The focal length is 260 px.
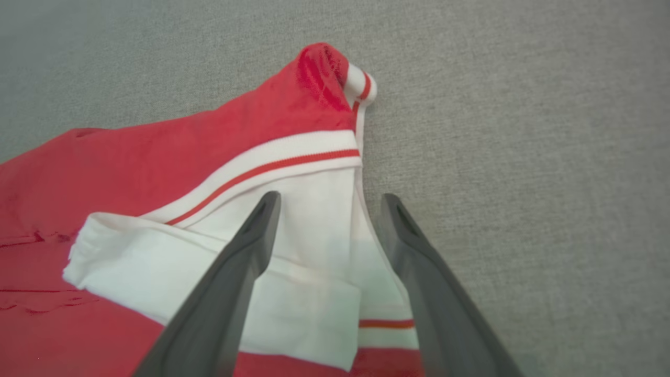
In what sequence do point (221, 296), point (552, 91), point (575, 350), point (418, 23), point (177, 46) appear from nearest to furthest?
point (221, 296) < point (575, 350) < point (552, 91) < point (418, 23) < point (177, 46)

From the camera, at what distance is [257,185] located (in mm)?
118

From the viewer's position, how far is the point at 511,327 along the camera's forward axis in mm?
113

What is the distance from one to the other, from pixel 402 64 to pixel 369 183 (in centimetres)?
7.5

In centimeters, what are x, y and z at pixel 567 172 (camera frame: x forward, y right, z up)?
(12.2, 11.4, 0.6)

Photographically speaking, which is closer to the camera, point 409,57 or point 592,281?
point 592,281

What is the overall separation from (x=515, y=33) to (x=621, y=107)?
0.068 m

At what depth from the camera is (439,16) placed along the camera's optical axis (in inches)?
6.15

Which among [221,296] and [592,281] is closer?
[221,296]

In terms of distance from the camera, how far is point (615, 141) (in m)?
0.121

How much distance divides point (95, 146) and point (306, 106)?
0.438 feet

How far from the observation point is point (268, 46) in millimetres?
174

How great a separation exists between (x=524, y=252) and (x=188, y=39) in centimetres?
25.8

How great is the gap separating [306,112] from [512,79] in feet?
0.375

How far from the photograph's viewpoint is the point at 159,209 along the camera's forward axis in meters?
0.137

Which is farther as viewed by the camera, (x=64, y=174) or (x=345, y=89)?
(x=64, y=174)

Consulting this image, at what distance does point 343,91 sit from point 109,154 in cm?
14.1

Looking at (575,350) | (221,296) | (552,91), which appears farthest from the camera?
(552,91)

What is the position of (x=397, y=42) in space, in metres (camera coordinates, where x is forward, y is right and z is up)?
(0.156, 0.039, 0.087)

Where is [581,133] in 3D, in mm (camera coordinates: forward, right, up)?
(125, 125, 26)

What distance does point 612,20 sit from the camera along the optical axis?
0.138m

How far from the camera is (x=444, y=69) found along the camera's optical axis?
5.74 inches

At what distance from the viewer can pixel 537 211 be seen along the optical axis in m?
0.120
